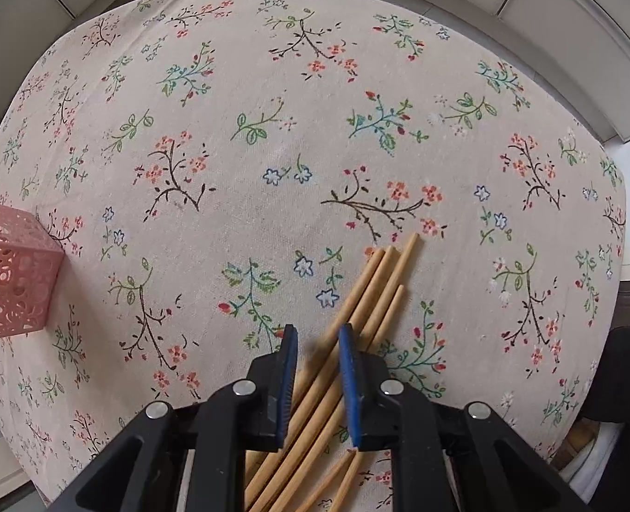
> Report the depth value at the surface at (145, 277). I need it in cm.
About 13.6 cm from the camera.
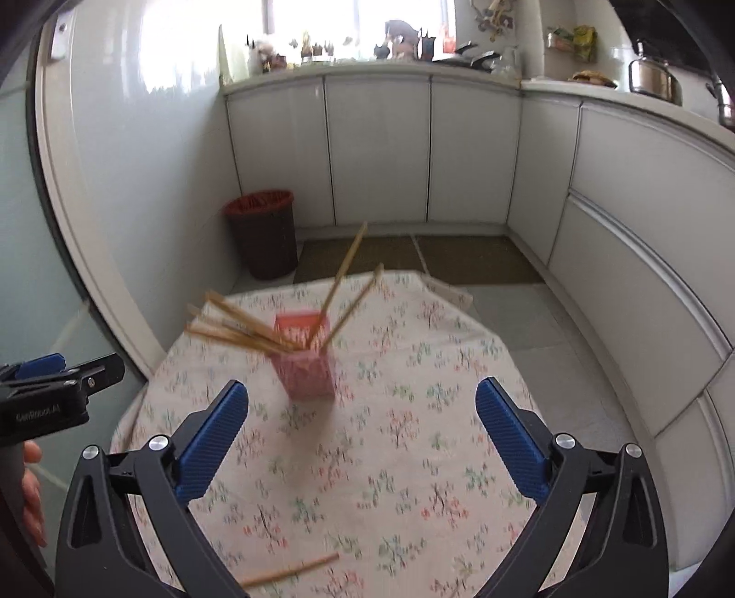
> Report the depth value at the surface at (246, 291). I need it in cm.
About 101.6 cm from the camera.
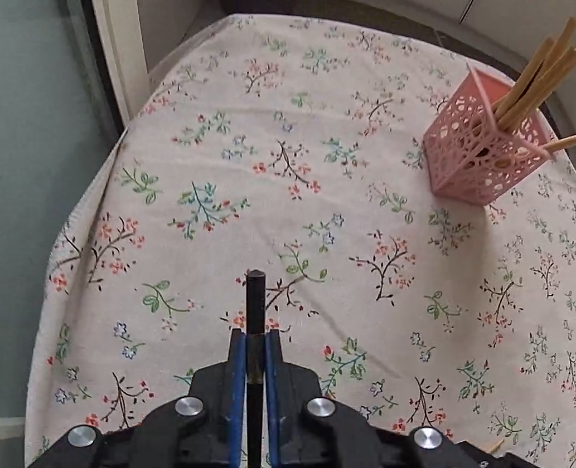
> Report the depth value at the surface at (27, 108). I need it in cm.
About 19.7 cm from the camera.
